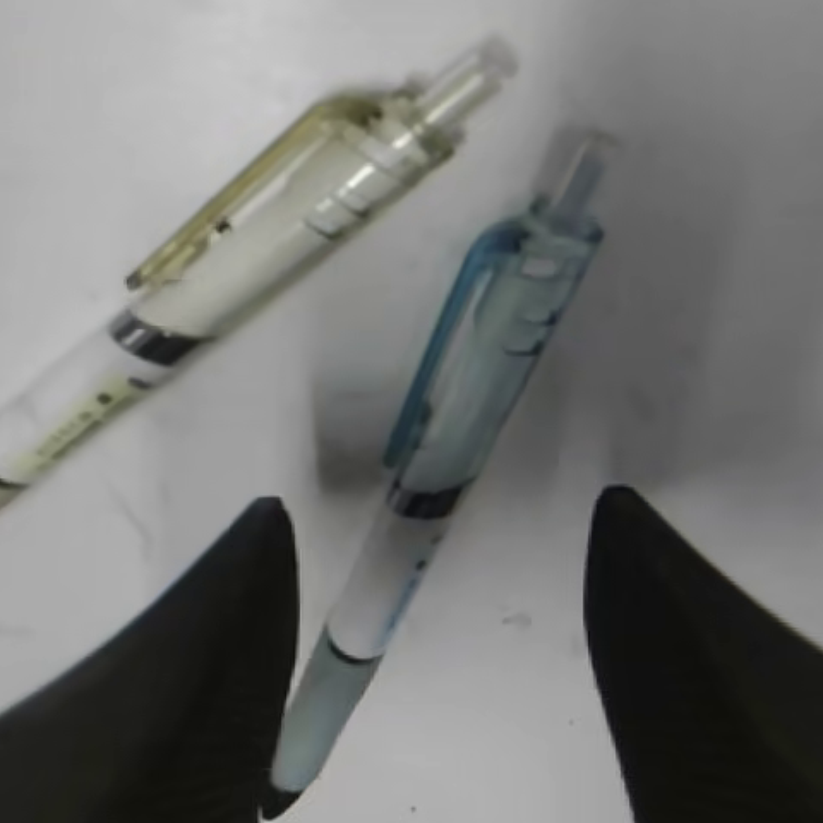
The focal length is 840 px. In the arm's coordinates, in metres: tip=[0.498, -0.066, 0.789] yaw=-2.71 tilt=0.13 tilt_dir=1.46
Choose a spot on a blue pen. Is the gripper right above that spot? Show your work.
Blue pen: at (467, 414)
Spot straight below the gripper: (447, 517)
Error right in the picture: about 0.003 m
Error up in the picture: about 0.017 m
Picture right, in the arm's axes = (cos(yaw), sin(yaw)) = (cos(-2.71), sin(-2.71)) = (-0.908, -0.418)
Picture up, in the arm's axes = (-sin(yaw), cos(yaw)) = (0.418, -0.908)
Move = error right * picture right + error up * picture up = 0.003 * (-0.908, -0.418) + 0.017 * (0.418, -0.908) = (0.004, -0.017) m
New position = tip + move = (0.498, -0.066) + (0.004, -0.017) = (0.502, -0.083) m
Distance to move = sqrt(0.004^2 + (-0.017)^2) = 0.017 m
Lined up (within 0.02 m)? 0.017 < 0.02, so yes
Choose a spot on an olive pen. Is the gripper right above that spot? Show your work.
Olive pen: at (228, 258)
Spot straight below the gripper: (447, 517)
Error right in the picture: about -0.029 m
Error up in the picture: about 0.041 m
Picture right, in the arm's axes = (cos(yaw), sin(yaw)) = (cos(-2.71), sin(-2.71)) = (-0.908, -0.418)
Picture up, in the arm's axes = (-sin(yaw), cos(yaw)) = (0.418, -0.908)
Move = error right * picture right + error up * picture up = -0.029 * (-0.908, -0.418) + 0.041 * (0.418, -0.908) = (0.043, -0.025) m
New position = tip + move = (0.498, -0.066) + (0.043, -0.025) = (0.541, -0.091) m
Distance to move = sqrt(0.043^2 + (-0.025)^2) = 0.050 m
Lined up (within 0.02 m)? 0.050 >= 0.02, so no
